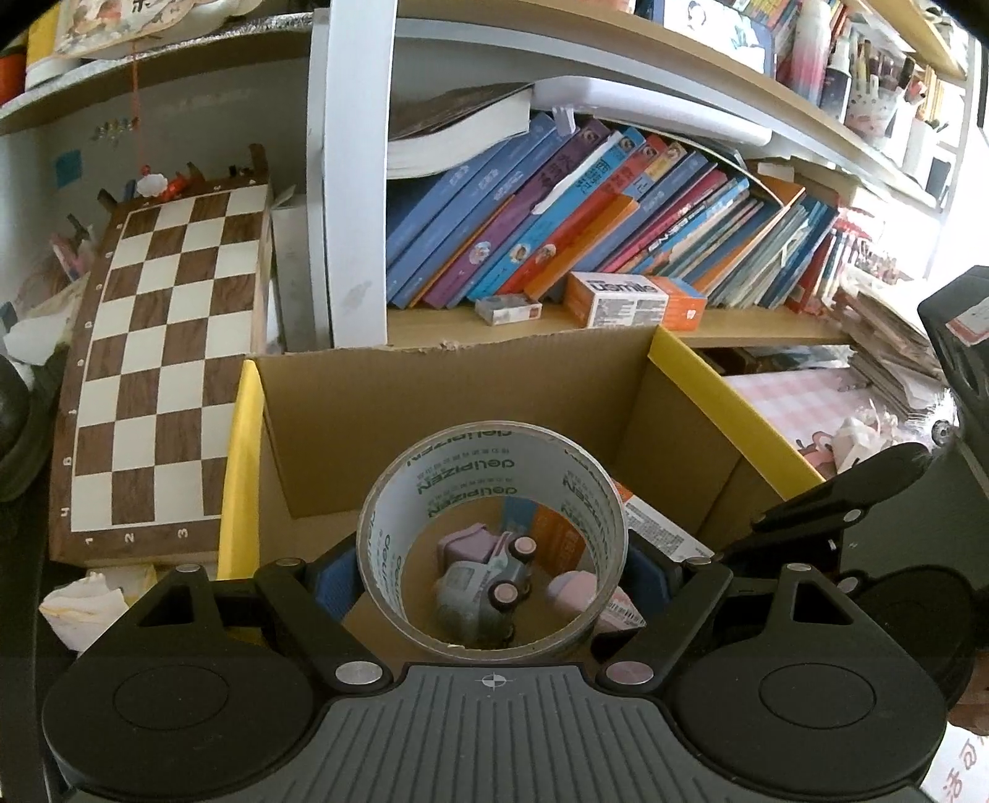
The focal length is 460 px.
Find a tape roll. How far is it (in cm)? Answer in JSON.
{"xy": [462, 464], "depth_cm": 16.2}
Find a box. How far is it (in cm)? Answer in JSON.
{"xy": [599, 299], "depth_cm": 40.1}
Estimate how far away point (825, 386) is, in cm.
50.1
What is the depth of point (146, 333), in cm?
22.5
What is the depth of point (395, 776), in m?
0.041
